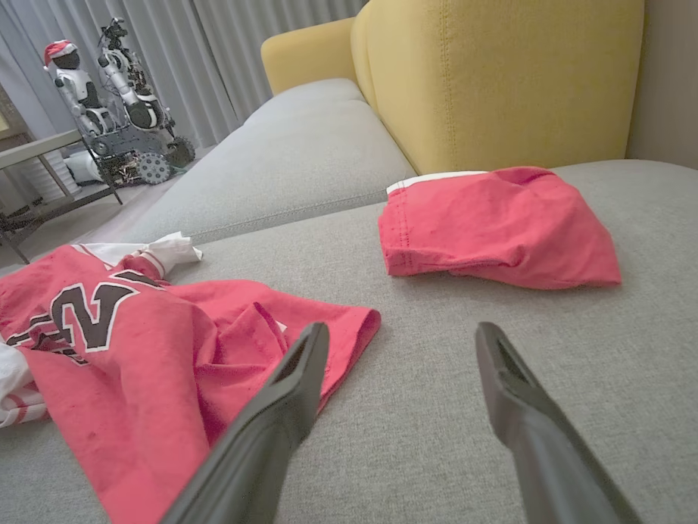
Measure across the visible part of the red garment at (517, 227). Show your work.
Real size ~ 15.3 cm
Edge pixels: (378, 227), (603, 227)
Size in pixels = 603 - 378 = 225 px
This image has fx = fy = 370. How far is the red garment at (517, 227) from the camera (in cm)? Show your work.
Distance = focal length * real size / size in pixels = 370 * 15.3 / 225 = 25.2 cm
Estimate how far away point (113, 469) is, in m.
0.186
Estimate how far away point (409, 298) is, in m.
0.261
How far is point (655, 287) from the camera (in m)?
0.234
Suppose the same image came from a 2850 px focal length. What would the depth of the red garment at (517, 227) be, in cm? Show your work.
Distance = focal length * real size / size in pixels = 2850 * 15.3 / 225 = 193.8 cm
